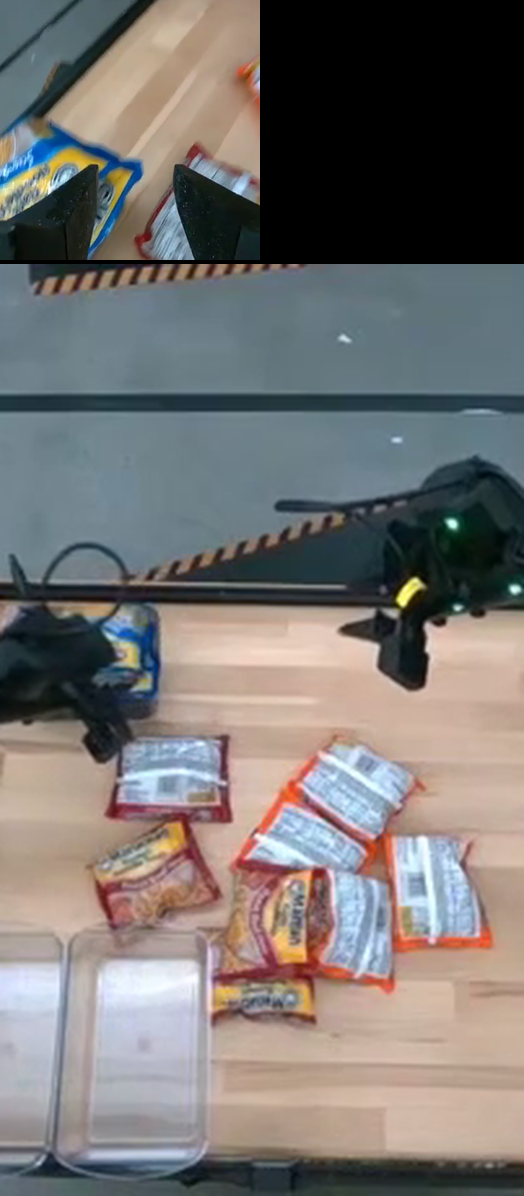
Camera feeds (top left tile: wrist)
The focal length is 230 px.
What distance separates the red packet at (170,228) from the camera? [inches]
9.3 inches.
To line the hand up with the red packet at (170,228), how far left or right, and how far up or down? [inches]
1.9 inches to the right and 4.6 inches down.
